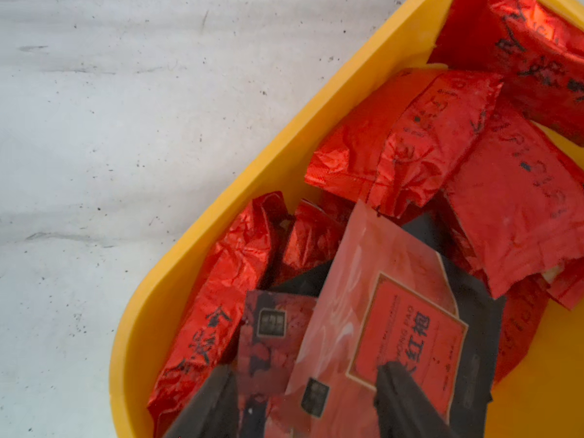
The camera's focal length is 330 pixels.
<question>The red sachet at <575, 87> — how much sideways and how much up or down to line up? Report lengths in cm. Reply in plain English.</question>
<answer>Translate 11.9 centimetres right and 6.3 centimetres up.</answer>
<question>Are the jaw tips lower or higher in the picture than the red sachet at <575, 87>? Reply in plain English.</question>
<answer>The jaw tips are lower in the picture.</answer>
